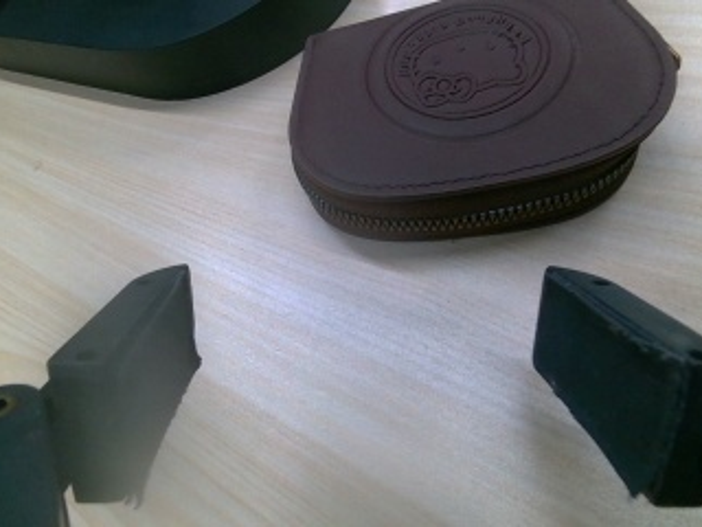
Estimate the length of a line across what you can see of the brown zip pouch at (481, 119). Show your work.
True size ~ 10.1 cm
Edge pixels: (292, 119), (659, 119)
Apparent size = 659 - 292 = 367 px
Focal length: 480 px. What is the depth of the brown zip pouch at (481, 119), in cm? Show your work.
Distance = focal length * true size / apparent size = 480 * 10.1 / 367 = 13.2 cm
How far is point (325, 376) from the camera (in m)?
0.14
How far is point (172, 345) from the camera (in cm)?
8.7
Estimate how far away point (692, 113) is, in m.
0.14
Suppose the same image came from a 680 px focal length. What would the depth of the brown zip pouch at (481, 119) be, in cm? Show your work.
Distance = focal length * true size / apparent size = 680 * 10.1 / 367 = 18.7 cm
